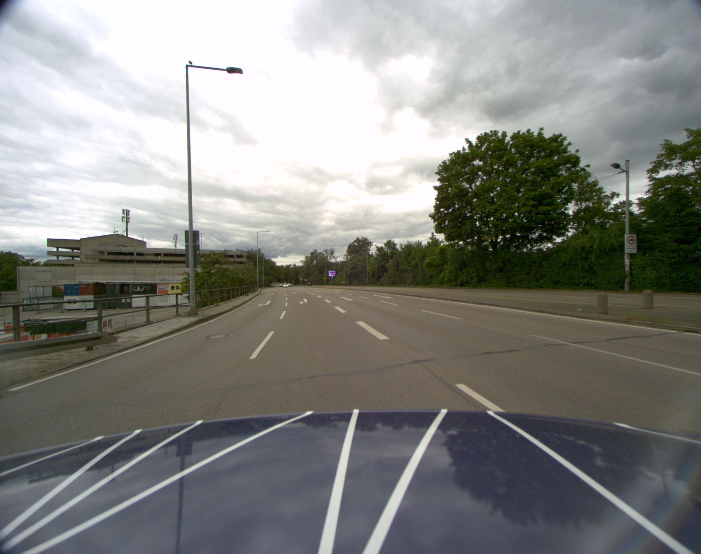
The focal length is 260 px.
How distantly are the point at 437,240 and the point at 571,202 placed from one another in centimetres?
2197

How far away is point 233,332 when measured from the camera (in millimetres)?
9296

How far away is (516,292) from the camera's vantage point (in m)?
21.9

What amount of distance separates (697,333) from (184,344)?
43.0 feet

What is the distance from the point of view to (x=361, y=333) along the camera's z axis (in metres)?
8.23

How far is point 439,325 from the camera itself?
8.90 m

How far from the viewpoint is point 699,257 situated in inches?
534

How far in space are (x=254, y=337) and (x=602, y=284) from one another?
22.7 meters

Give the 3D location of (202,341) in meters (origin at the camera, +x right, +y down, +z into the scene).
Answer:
(-4.53, 1.97, 8.14)

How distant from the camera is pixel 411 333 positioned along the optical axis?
7806 millimetres

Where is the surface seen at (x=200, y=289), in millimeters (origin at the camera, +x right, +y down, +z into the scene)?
(-15851, 1290, 27978)

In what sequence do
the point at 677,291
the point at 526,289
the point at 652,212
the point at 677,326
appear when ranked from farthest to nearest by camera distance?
the point at 526,289, the point at 652,212, the point at 677,291, the point at 677,326

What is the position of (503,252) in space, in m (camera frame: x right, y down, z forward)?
(15.71, -2.47, 26.38)

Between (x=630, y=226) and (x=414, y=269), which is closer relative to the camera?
(x=630, y=226)

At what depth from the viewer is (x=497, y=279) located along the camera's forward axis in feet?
90.6

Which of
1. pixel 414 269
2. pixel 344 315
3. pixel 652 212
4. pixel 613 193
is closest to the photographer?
pixel 344 315

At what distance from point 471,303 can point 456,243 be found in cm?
2018

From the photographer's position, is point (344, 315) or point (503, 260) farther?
point (503, 260)

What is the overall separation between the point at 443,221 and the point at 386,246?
93.8 ft

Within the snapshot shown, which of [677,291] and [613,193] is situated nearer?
[677,291]

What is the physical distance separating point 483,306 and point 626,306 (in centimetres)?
608

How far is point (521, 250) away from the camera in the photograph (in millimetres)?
23704

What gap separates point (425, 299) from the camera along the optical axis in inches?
746
